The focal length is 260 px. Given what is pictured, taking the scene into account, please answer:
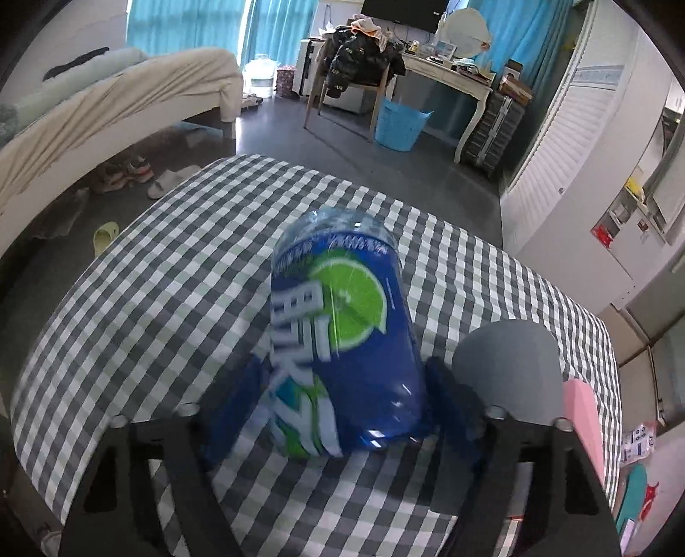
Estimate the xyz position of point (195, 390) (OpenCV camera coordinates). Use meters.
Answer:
(-0.080, 0.055, 0.120)

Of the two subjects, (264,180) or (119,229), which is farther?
(119,229)

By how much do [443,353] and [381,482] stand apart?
9.3 cm

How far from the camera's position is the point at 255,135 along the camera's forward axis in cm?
139.1

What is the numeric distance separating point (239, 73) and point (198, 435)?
158.5 cm

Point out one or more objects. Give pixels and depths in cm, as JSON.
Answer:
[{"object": "checked tablecloth", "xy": [171, 278], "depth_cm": 15.4}, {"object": "cup", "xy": [343, 326], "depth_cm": 9.3}]

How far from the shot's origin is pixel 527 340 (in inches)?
4.23

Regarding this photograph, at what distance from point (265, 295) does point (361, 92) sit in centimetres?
230.1

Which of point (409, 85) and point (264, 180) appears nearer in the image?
point (264, 180)

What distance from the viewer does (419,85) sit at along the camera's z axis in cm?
173.8

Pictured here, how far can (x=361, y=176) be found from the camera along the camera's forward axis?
129.7cm

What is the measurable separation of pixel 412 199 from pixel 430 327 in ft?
4.064

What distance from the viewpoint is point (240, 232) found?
0.626 feet

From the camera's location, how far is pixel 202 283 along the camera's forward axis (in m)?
0.158

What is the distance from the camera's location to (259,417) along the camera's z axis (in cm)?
12.1

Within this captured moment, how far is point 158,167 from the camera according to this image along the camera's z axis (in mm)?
1033

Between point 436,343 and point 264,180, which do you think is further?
point 264,180

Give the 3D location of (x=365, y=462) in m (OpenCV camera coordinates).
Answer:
(0.012, 0.092, 0.117)
